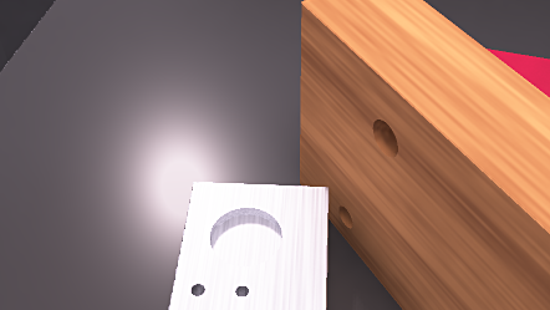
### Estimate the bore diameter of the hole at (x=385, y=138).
1.6 centimetres

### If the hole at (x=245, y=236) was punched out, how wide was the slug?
3.2 centimetres

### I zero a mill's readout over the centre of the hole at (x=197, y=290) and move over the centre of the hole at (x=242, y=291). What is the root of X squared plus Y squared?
1.8 centimetres

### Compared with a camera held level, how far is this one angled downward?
47 degrees

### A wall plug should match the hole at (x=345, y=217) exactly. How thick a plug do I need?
1.2 centimetres

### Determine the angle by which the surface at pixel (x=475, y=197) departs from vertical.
0 degrees

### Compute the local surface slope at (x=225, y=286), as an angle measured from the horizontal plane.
0 degrees

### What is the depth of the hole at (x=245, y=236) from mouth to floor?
0.5 centimetres

